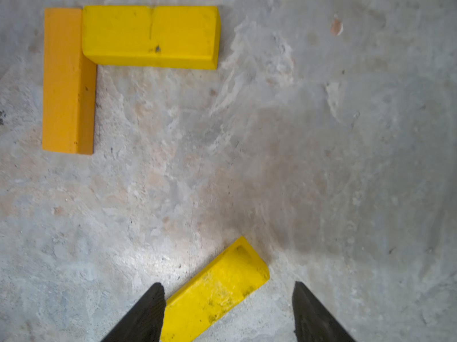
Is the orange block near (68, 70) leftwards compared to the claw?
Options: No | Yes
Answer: Yes
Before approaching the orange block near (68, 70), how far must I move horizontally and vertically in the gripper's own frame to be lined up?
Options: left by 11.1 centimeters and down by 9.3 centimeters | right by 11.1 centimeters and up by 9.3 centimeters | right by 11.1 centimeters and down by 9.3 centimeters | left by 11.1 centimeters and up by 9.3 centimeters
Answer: left by 11.1 centimeters and up by 9.3 centimeters
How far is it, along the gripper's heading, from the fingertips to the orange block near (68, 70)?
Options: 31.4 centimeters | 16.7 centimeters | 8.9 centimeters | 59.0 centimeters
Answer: 8.9 centimeters
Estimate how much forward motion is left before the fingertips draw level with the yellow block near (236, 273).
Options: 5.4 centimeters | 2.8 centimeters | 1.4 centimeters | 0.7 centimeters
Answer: 2.8 centimeters
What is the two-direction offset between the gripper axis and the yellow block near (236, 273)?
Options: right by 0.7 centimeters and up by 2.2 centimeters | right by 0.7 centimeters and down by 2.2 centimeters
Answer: right by 0.7 centimeters and down by 2.2 centimeters
